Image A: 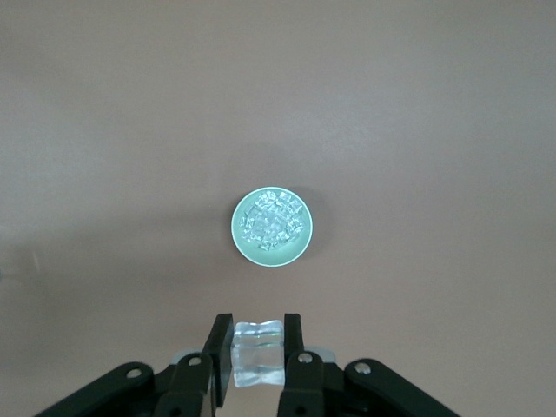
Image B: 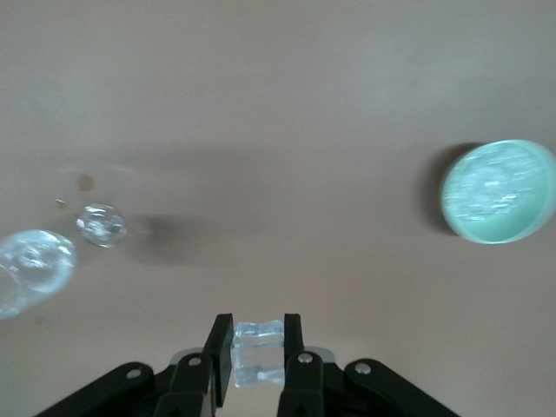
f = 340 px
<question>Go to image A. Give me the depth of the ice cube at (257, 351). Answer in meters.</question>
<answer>approx. 0.139 m</answer>
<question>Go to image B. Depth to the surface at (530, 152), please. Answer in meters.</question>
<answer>approx. 0.419 m</answer>
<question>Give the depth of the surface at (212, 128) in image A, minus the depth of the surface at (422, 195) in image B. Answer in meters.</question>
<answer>0.111 m</answer>
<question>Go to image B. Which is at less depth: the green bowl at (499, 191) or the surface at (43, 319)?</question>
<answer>the green bowl at (499, 191)</answer>
